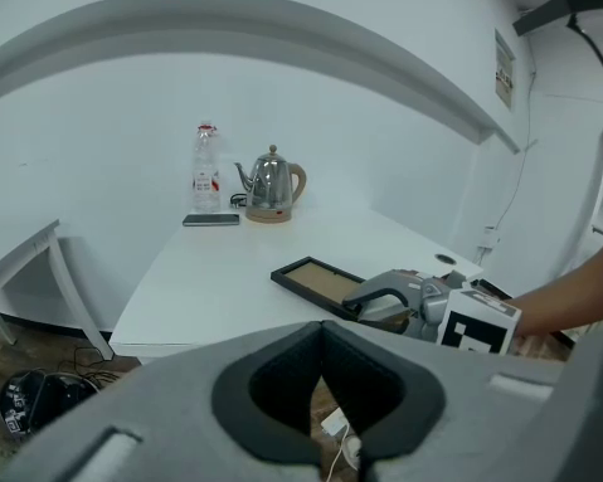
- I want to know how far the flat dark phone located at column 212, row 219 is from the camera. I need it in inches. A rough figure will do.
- 22in
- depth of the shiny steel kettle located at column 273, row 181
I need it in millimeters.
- 587mm
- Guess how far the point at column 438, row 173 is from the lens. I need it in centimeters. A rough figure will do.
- 89cm
